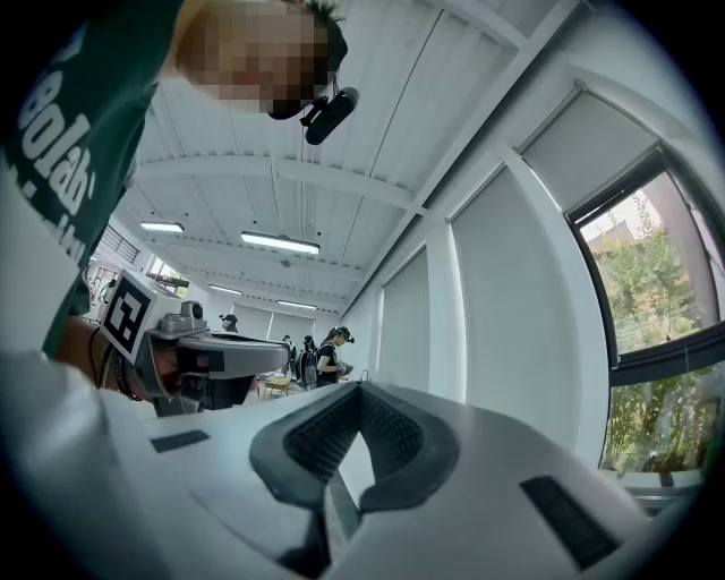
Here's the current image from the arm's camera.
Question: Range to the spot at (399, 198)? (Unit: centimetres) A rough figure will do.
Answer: It's roughly 157 centimetres from the lens.

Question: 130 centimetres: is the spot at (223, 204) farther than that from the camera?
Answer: Yep.

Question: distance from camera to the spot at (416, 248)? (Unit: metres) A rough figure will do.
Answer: 2.04 metres, roughly.

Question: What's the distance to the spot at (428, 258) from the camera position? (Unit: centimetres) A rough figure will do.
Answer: Its depth is about 157 centimetres.

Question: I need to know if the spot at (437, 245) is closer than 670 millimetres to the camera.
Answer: Nope.

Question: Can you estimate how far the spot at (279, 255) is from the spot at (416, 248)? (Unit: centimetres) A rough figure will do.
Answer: Around 241 centimetres, point to point.

